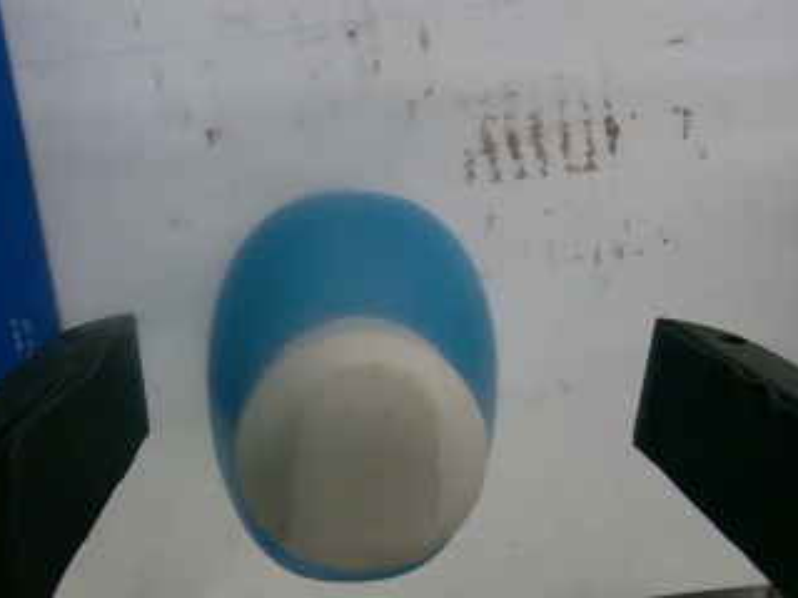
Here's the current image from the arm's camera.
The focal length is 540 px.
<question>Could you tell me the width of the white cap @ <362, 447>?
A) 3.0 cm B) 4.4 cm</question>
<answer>A</answer>
